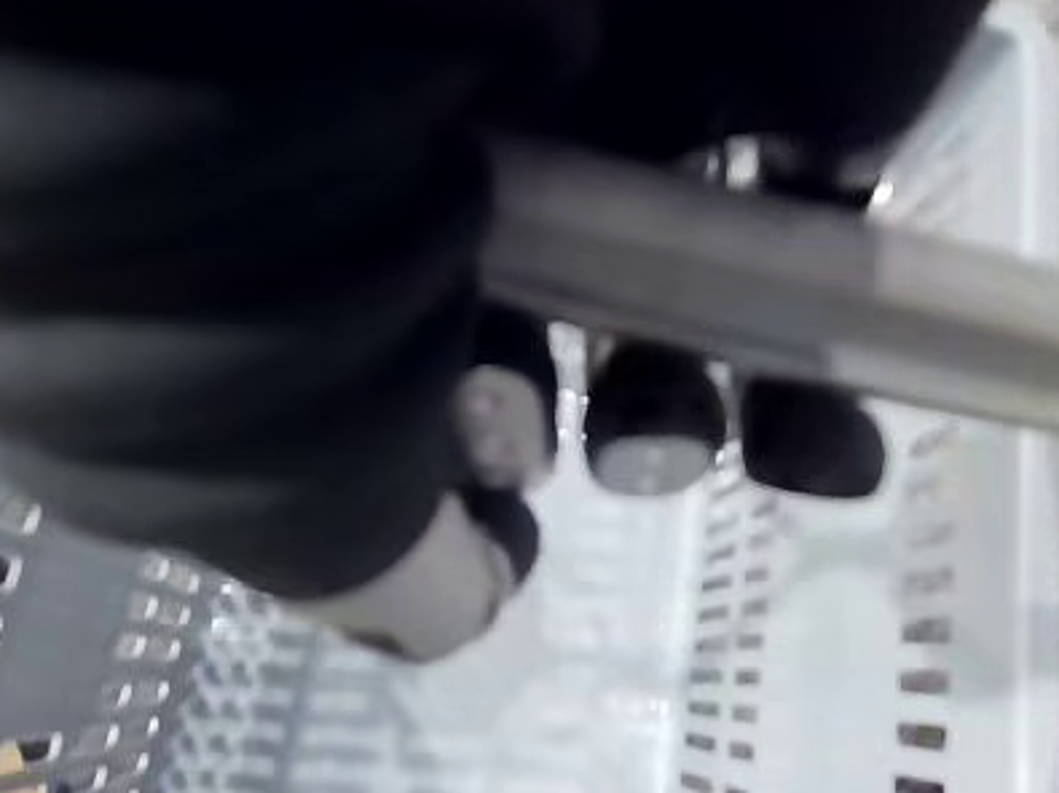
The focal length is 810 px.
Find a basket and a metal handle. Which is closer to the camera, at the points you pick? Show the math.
Basket: pixel (824, 695), depth ≈ 24.6 cm
Metal handle: pixel (934, 320), depth ≈ 7.3 cm
Compare the depths: 7.3 < 24.6
Closer to the camera: metal handle
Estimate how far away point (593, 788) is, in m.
0.336
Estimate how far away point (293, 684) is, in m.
0.335
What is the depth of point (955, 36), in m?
0.067
